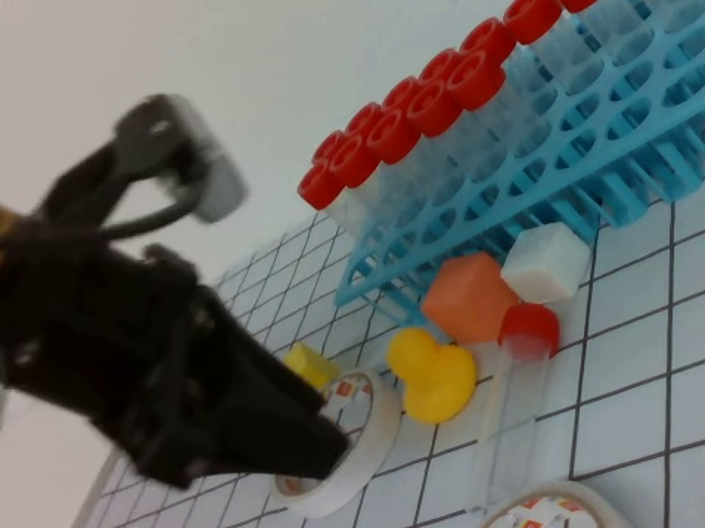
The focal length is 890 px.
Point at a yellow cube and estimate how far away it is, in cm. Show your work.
Position in the image: (311, 365)
Opposite edges: (291, 349), (331, 381)
Size in pixels = √((331 - 291)² + (381 - 349)²) = 51 px
Physical size ≈ 3.3 cm
Distance from the camera = focal length · physical size / size in pixels = 890 · 3.3 / 51 = 57.6 cm
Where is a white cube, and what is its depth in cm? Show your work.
Position in the image: (544, 264)
Opposite edges: (512, 248), (583, 279)
Size in pixels = √((583 - 512)² + (279 - 248)²) = 77 px
Physical size ≈ 3.9 cm
Distance from the camera = focal length · physical size / size in pixels = 890 · 3.9 / 77 = 45.1 cm
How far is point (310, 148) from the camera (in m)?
0.748
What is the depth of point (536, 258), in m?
0.432
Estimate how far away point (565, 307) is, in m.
0.437
